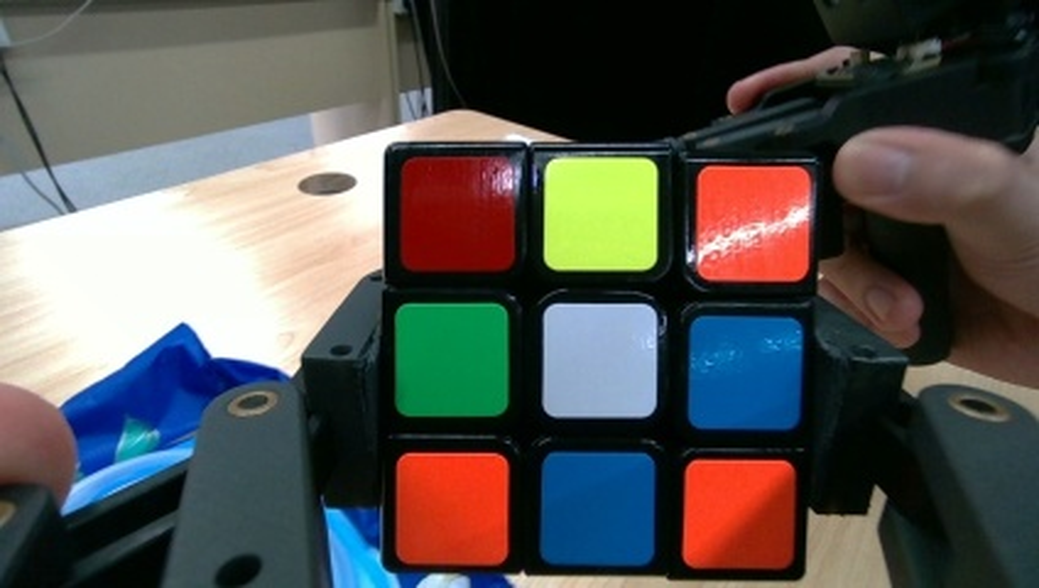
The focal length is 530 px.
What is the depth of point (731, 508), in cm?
7.2
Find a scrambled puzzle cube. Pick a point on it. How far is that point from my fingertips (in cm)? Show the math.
Where the fingertips would meet: pixel (566, 303), depth ≈ 11.2 cm
Scrambled puzzle cube: pixel (601, 270), depth ≈ 7.3 cm
Forward = object depth − fingertip depth = 7.3 − 11.2 = -3.9 cm
Right of the fingertips ≈ 0.1 cm
Down from the fingertips ≈ -0.5 cm
Total distance = √(forward² + right² + down²) = √((-3.9)² + 0.1² + (-0.5)²) = 3.9 cm
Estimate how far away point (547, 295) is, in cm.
7.3
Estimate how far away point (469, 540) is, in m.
0.073
